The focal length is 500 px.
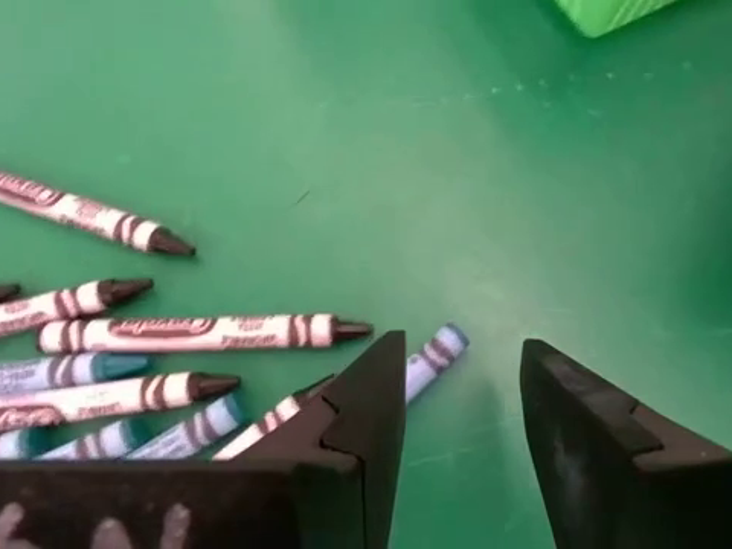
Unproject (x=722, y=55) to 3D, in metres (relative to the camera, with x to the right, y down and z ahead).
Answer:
(0.123, -0.076, 0.160)

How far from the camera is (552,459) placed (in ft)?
0.281

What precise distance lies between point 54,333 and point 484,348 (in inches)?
4.65

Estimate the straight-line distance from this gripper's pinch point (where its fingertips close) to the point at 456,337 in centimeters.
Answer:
2.9

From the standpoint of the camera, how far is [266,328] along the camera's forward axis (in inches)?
5.42

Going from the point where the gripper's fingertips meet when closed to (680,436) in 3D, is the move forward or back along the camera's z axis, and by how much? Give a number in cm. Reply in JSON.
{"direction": "back", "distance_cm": 4.7}

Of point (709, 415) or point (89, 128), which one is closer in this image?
point (709, 415)

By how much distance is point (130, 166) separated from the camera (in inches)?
6.51

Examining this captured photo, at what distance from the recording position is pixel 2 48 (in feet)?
0.605

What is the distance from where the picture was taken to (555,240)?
145 mm

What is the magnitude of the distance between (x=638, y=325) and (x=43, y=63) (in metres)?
0.212

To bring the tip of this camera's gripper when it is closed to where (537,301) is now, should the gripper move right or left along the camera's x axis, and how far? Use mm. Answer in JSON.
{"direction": "right", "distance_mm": 29}

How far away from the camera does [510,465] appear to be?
0.414 ft

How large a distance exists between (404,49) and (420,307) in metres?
0.092

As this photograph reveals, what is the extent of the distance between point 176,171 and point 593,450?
0.144 m

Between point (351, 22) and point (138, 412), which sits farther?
point (351, 22)

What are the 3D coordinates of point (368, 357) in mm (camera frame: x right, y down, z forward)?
(1, 15, 93)

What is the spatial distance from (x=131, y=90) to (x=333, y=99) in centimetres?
6.8

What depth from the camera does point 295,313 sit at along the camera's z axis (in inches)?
5.74

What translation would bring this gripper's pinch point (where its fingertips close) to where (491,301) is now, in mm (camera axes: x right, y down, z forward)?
(16, -11, 34)

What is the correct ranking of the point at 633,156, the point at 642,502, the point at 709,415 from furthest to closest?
the point at 633,156 → the point at 709,415 → the point at 642,502

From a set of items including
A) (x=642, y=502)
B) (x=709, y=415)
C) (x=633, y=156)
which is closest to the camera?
(x=642, y=502)

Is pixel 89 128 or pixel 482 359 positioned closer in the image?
pixel 482 359

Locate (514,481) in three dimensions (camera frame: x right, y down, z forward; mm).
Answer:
(38, 53, 125)

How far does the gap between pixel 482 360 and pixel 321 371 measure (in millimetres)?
45

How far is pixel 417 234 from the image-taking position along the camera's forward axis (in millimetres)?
150

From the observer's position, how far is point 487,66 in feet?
0.547
